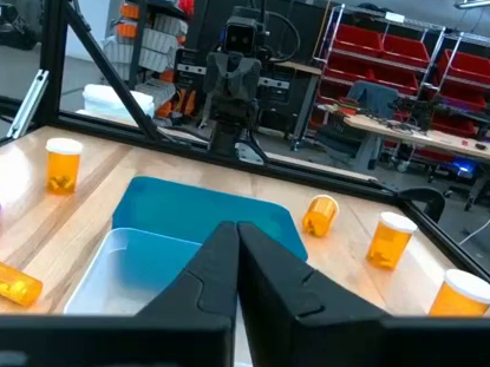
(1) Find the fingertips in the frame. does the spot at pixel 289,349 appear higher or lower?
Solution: lower
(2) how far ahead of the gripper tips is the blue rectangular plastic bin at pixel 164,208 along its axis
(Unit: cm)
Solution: 31.4cm
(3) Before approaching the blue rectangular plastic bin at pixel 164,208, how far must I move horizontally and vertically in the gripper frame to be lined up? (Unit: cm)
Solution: left 4.9cm and down 14.6cm
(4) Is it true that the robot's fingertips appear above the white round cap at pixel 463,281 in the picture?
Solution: yes
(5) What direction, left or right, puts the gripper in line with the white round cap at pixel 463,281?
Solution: right
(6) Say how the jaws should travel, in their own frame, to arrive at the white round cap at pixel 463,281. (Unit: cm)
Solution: right 25.3cm, down 17.8cm and forward 21.6cm
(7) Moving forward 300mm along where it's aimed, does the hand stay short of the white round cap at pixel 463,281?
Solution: no
